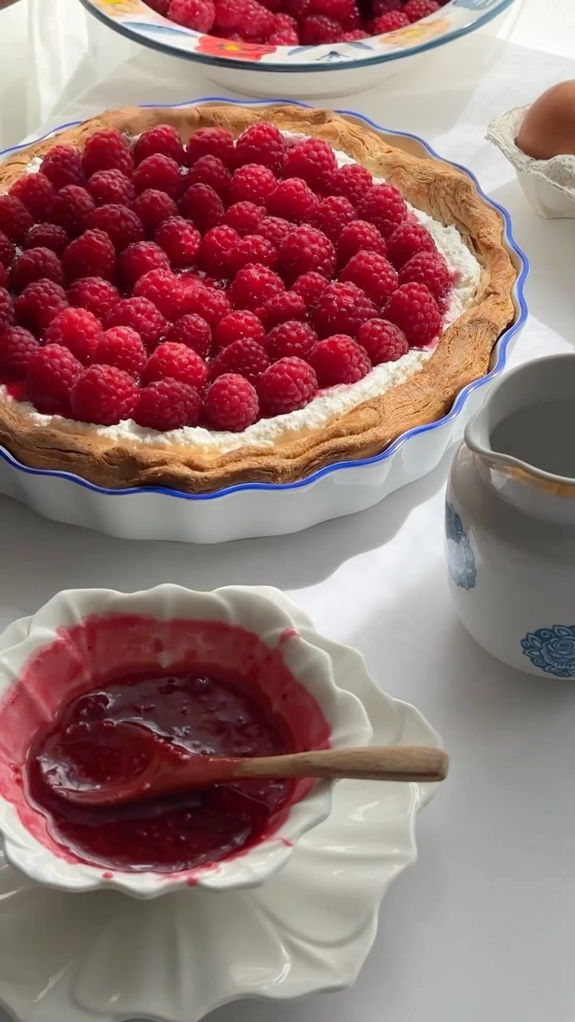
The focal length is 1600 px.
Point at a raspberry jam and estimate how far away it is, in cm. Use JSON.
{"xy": [124, 755], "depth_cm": 42.2}
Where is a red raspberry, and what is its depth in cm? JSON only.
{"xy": [51, 378], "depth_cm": 55.8}
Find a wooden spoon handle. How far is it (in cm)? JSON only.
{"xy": [354, 763], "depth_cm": 39.6}
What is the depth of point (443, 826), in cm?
46.1
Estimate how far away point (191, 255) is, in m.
0.632
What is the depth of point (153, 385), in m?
0.553
